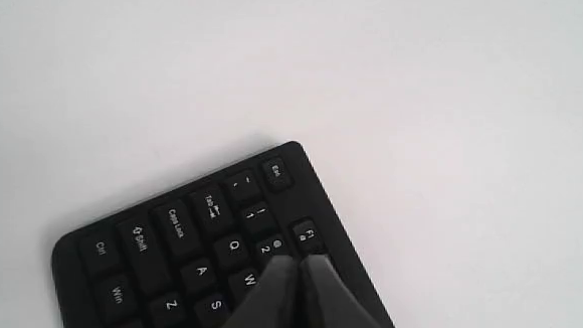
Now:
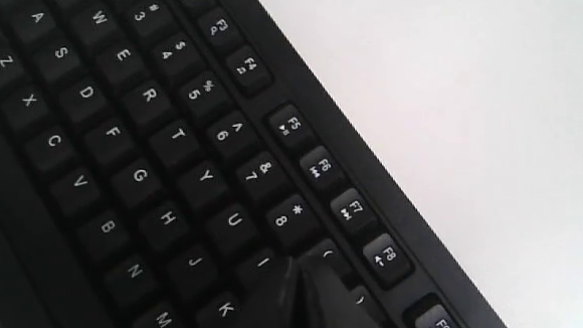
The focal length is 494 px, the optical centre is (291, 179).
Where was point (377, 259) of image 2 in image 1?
out of view
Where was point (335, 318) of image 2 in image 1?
on the gripper
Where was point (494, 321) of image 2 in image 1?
out of view
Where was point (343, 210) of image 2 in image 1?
out of view
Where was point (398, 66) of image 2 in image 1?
out of view
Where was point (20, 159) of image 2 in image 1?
out of view
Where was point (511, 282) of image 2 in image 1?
out of view
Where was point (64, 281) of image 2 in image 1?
out of view
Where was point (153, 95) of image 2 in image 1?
out of view
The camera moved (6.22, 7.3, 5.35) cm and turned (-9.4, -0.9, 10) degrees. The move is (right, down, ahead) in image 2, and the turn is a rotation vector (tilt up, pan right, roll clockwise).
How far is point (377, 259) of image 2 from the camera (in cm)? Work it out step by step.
Same point in image 1: out of view, so can't triangulate
Depth: about 16.8 cm
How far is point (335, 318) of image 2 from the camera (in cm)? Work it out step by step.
Same point in image 1: it moves with the camera, so can't triangulate
Depth: about 8.5 cm
